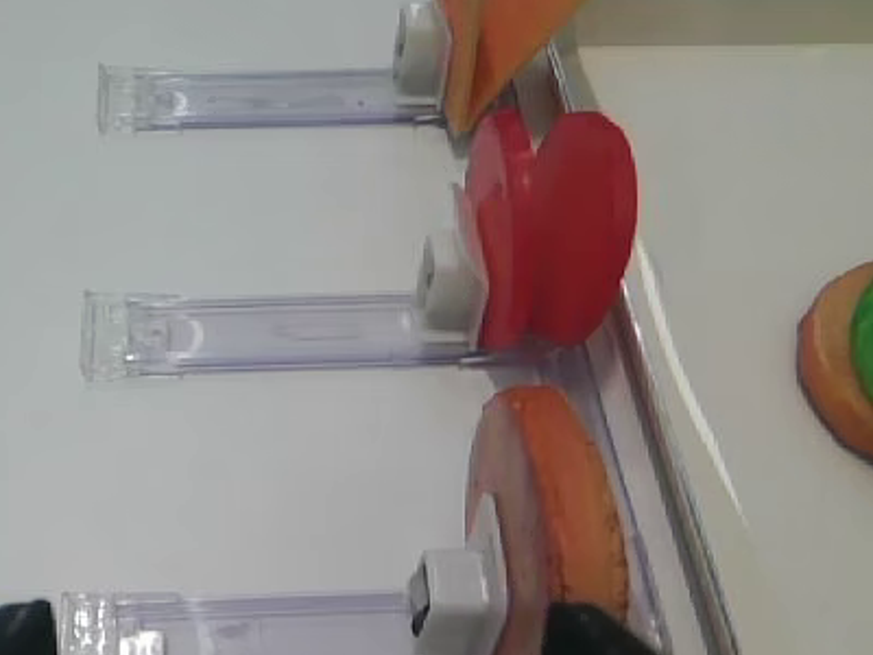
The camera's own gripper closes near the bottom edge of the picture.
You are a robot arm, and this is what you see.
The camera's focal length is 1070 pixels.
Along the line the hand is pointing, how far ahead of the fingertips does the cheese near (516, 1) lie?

0.365 metres

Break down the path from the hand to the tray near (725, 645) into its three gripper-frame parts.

0.136 metres to the right / 0.123 metres down / 0.178 metres forward

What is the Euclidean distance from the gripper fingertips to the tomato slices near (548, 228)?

0.258 metres

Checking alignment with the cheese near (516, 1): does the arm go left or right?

right

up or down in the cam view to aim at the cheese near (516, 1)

up

